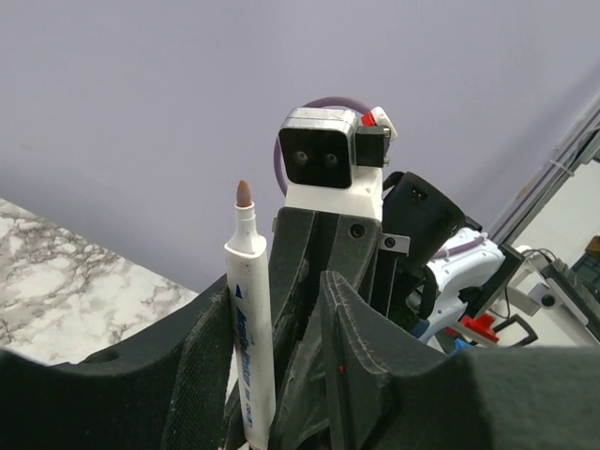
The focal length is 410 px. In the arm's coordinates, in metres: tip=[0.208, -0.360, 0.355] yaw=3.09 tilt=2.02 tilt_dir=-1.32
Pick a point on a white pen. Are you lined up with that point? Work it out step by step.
White pen: at (247, 246)
Where the gripper would land, going straight down: below the image
Gap right in the image ~ -0.020 m
Gap up in the image ~ -0.026 m (as if seen from straight overhead; perspective puts the point's pixel above the landing spot)
Image right, in the arm's axes = (cos(yaw), sin(yaw)) = (cos(3.09), sin(3.09)) = (-0.999, 0.052)
Image up, in the arm's axes = (-sin(yaw), cos(yaw)) = (-0.052, -0.999)
Move = gap right * image right + gap up * image up = -0.020 * (-0.999, 0.052) + (-0.026) * (-0.052, -0.999) = (0.021, 0.025) m
Target = tip + move = (0.208, -0.360) + (0.021, 0.025) = (0.229, -0.335) m
Distance to move = sqrt(0.021**2 + 0.025**2) = 0.033 m
Lined up (within 0.02 m)? 0.033 >= 0.02, so no
